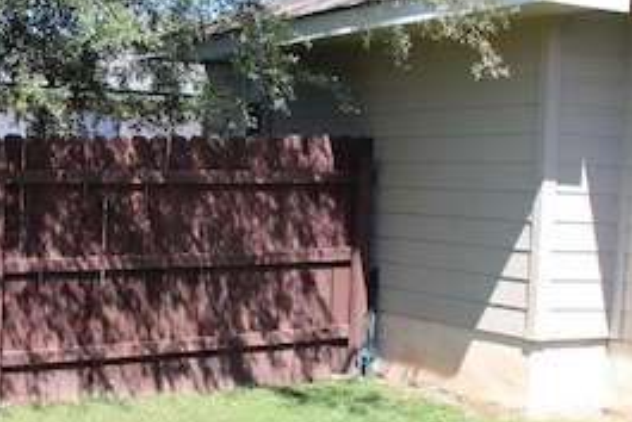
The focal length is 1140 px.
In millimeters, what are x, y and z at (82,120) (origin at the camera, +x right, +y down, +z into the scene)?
(-1753, -682, 8471)

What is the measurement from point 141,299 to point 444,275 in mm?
2232

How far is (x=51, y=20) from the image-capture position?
25.4 ft

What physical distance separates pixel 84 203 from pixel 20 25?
1.33m

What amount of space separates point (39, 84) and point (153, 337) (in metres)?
1.93

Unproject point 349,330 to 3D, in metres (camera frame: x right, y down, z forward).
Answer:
(0.25, 0.93, 8.97)

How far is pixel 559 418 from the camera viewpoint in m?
7.80

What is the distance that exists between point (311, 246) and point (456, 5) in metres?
2.28

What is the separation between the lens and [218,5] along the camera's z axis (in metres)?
8.27

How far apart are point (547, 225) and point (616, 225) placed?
1.83ft

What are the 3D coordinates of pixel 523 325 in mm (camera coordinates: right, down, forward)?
(1365, 767, 7798)

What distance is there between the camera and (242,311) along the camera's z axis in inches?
329

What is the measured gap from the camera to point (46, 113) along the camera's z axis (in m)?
7.76

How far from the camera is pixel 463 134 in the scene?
27.3 feet

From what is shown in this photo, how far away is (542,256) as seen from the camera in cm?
768

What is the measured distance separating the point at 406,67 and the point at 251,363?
2.52 metres

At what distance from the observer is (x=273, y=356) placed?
337 inches

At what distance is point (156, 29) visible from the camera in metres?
7.63

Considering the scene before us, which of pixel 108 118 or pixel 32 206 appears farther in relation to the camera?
pixel 108 118
